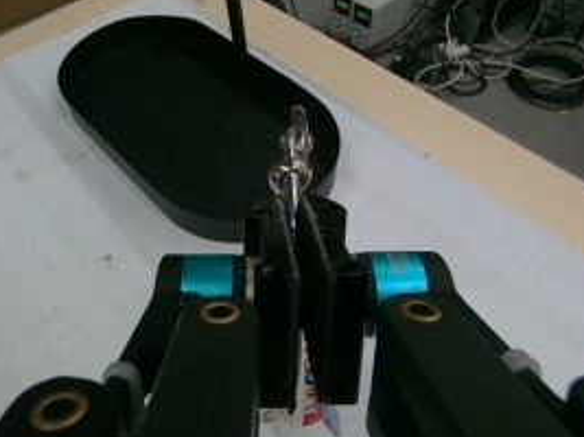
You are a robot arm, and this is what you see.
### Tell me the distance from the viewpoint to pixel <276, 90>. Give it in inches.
It's roughly 16.4 in from the lens.

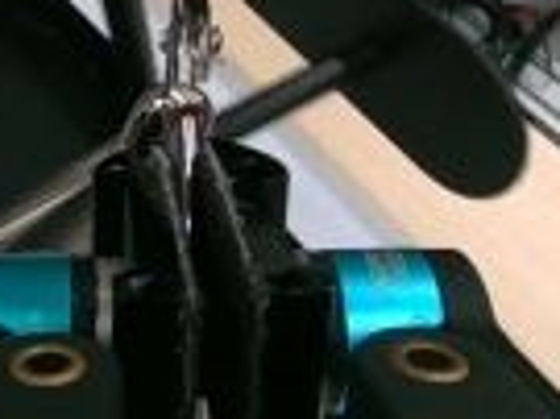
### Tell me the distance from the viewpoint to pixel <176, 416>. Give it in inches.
It's roughly 3.3 in from the lens.

